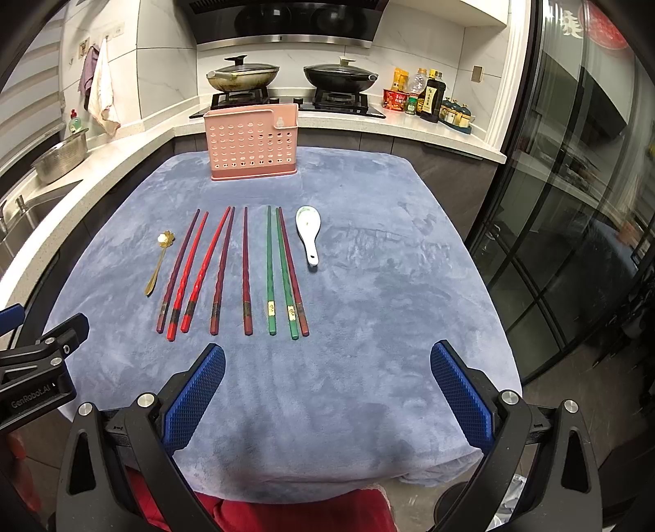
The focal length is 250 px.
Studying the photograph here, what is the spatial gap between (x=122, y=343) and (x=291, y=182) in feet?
1.342

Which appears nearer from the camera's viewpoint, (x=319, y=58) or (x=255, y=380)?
(x=255, y=380)

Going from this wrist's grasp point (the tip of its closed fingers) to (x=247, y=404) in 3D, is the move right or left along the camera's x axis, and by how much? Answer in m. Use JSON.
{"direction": "left", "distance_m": 0.076}

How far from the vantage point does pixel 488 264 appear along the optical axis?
3.571 feet

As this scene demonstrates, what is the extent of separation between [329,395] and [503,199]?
1194 millimetres

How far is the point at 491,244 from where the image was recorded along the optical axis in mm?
1060

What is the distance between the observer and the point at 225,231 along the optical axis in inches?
14.25

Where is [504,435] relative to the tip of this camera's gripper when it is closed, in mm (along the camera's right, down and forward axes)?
(49, 10, -80)

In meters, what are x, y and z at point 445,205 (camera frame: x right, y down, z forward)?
(0.516, -0.311, 1.013)

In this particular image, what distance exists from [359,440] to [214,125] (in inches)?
21.01

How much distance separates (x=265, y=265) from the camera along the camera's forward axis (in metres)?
0.323

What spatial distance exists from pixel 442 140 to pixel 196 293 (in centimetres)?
93.4

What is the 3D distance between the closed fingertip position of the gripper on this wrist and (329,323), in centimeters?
14.3

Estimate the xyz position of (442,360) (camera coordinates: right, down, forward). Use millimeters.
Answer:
(50, 37, 99)

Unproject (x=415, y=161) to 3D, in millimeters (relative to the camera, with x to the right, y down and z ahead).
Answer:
(329, -434, 863)

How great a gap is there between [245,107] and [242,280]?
37.4 cm

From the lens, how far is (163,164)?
529mm

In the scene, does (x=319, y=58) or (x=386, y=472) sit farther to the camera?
(x=319, y=58)

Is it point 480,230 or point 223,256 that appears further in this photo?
point 480,230

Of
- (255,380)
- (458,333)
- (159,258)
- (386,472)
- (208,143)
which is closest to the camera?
(386,472)

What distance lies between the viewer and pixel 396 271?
0.334m

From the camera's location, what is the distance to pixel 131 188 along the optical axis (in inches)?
20.26

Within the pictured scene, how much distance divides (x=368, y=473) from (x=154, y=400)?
19.2 cm

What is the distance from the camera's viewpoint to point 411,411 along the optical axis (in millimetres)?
208

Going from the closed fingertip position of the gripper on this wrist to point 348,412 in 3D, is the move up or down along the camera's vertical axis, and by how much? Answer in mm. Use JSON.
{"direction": "down", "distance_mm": 88}

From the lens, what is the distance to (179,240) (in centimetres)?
34.2

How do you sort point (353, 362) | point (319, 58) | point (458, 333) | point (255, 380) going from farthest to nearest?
point (319, 58), point (458, 333), point (353, 362), point (255, 380)
